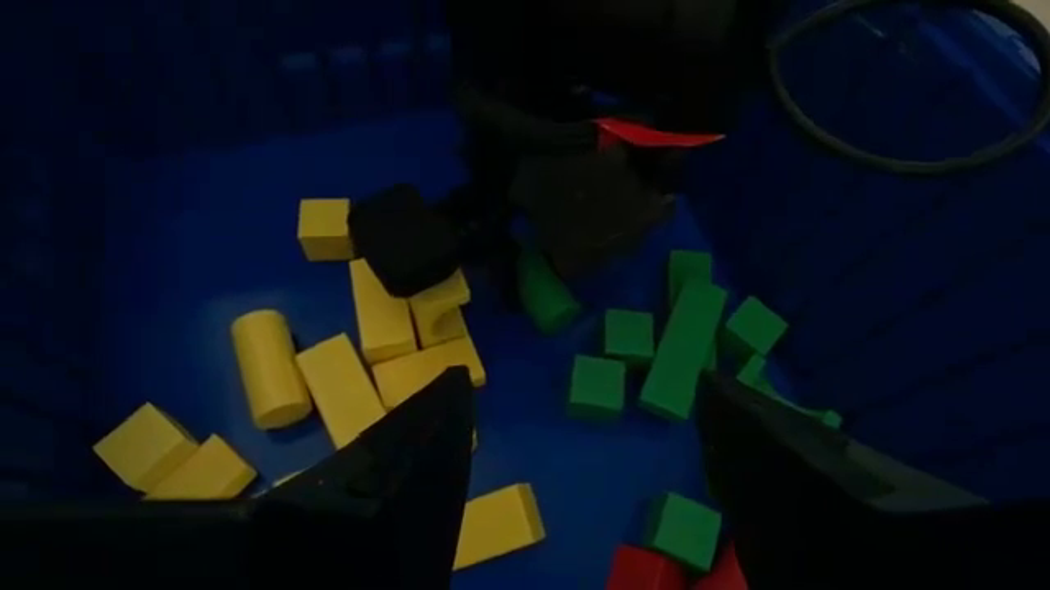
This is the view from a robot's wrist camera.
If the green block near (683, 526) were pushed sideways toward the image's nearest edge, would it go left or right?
right
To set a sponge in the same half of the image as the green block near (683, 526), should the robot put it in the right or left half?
right
